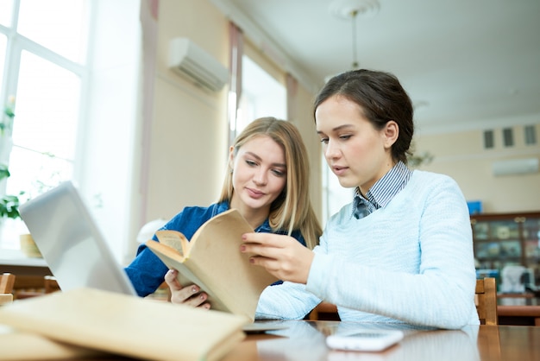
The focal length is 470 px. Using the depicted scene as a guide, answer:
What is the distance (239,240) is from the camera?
0.82m

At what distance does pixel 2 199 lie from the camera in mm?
2529

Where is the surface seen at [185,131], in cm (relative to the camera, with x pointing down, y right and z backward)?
(-40, -68, -383)

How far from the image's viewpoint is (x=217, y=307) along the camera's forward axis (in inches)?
35.4

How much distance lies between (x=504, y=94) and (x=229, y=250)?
6.97 metres

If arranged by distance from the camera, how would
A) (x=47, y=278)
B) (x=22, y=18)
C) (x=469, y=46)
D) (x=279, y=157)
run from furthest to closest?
1. (x=469, y=46)
2. (x=22, y=18)
3. (x=47, y=278)
4. (x=279, y=157)

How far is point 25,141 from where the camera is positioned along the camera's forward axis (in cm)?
294

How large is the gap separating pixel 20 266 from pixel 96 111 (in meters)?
1.29

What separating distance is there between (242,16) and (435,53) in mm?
2412

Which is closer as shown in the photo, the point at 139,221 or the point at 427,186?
the point at 427,186

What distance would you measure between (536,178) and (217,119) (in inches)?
223

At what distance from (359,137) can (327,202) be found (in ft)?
18.8

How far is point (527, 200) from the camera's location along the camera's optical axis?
7.43 metres

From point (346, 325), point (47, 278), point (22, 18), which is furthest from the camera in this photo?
point (22, 18)

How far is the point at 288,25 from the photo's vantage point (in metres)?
4.99

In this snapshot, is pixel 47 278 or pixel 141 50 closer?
pixel 47 278

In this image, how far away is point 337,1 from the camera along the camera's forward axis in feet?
14.6

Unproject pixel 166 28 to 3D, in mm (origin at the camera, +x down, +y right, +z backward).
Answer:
(-1181, -804, -3670)

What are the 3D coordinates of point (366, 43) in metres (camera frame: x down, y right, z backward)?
(-1.55, 1.09, -5.33)

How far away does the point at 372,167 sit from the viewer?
3.83 ft

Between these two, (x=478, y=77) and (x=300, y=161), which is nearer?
(x=300, y=161)

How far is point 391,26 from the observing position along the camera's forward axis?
4.93 m

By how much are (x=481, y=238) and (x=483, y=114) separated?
6.50ft
